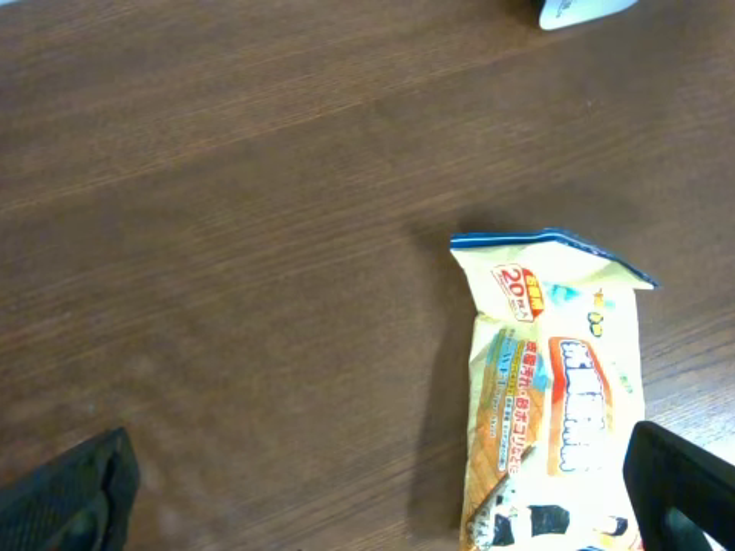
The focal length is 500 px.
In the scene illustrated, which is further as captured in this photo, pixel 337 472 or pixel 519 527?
pixel 337 472

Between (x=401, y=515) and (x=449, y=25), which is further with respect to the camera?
(x=449, y=25)

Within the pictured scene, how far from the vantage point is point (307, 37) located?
367 mm

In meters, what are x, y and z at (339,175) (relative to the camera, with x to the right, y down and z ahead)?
(-0.020, -0.072, 0.357)

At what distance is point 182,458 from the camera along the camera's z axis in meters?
0.33

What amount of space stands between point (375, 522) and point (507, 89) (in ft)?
1.06

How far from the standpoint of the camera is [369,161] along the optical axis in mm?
359

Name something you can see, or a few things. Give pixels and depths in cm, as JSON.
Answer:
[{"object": "snack bag", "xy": [559, 400], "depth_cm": 29.0}]

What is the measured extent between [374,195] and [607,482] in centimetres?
23.7

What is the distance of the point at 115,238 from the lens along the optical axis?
348mm

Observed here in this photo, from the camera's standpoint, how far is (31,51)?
1.177 ft

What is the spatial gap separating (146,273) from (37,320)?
78 mm

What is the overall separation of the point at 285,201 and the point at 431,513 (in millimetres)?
237

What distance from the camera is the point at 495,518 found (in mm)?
292

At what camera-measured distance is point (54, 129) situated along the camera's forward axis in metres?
0.35

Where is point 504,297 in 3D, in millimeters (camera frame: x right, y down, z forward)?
(90, 15, 324)

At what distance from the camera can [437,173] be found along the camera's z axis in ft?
1.18

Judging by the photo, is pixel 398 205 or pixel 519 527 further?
pixel 398 205
